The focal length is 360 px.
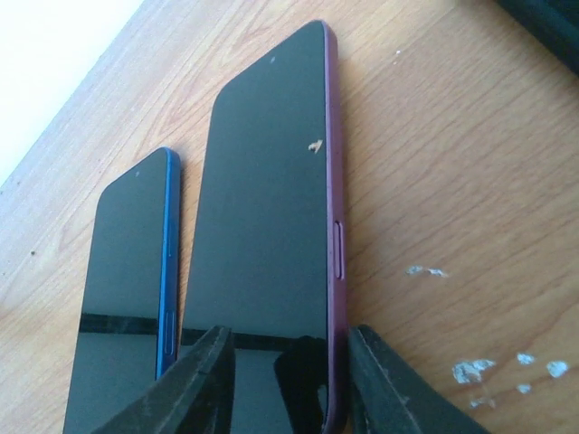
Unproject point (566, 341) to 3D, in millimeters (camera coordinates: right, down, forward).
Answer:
(59, 26, 73)

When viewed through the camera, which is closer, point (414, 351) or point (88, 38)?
point (414, 351)

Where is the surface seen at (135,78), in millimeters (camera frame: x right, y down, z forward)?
(-118, -109, 274)

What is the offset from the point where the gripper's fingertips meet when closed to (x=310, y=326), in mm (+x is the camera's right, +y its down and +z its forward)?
(5, -5, 2)

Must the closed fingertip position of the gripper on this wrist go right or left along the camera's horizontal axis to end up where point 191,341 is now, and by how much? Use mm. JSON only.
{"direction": "left", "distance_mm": 36}

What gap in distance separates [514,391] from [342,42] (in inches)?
5.23

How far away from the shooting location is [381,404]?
0.210ft

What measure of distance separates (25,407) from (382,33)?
0.881 ft

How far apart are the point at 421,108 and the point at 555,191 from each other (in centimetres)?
4.6

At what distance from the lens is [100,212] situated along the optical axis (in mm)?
206

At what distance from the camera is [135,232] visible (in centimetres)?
17.4

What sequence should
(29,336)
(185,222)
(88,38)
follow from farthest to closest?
1. (88,38)
2. (29,336)
3. (185,222)

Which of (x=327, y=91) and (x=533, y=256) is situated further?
(x=327, y=91)

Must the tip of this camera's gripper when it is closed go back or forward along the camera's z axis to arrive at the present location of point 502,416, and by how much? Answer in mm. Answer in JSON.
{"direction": "back", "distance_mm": 20}

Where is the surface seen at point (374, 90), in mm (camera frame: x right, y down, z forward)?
(31, -46, 127)

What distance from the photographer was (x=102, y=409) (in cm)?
14.6

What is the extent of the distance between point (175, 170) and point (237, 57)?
71 mm

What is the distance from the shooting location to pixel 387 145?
0.380 ft

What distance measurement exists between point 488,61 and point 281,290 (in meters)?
0.092

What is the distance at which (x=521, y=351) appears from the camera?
7.7 centimetres

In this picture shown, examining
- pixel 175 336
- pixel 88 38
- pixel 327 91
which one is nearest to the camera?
pixel 327 91

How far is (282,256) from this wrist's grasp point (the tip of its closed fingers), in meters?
0.028

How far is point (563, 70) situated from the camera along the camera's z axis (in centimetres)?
9.1

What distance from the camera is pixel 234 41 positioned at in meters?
0.199

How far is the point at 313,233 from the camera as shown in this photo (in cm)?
10.7

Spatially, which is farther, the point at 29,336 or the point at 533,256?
the point at 29,336

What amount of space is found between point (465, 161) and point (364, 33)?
0.073m
